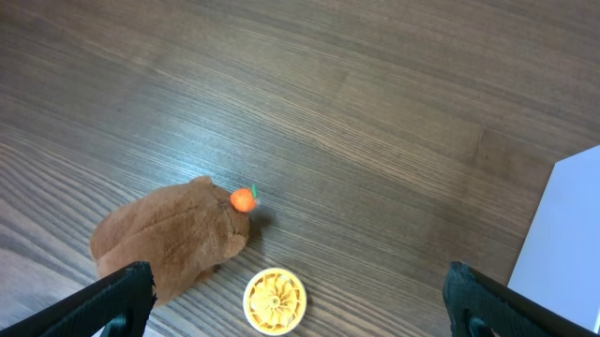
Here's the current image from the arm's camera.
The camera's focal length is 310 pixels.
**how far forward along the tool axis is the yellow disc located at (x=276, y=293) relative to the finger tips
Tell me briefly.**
Something like 4.2 inches.

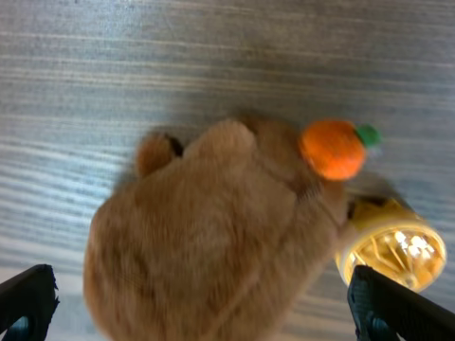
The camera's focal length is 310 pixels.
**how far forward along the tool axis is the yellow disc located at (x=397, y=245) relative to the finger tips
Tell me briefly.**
Something like 1.9 inches.

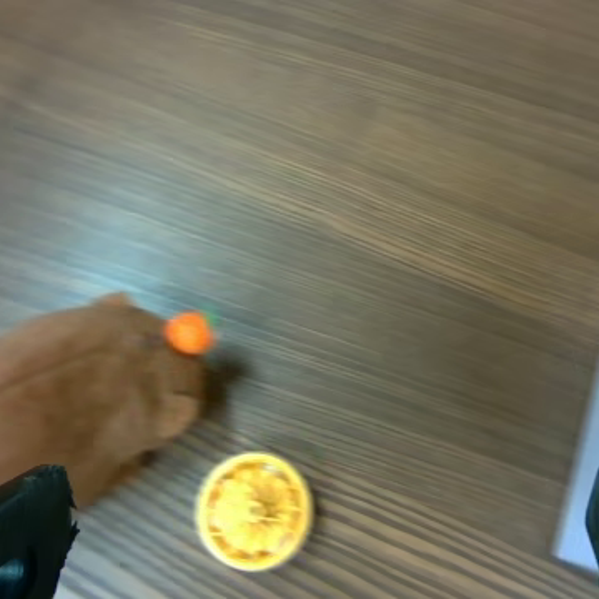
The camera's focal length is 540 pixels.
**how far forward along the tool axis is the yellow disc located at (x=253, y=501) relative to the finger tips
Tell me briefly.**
Something like 4.2 inches.

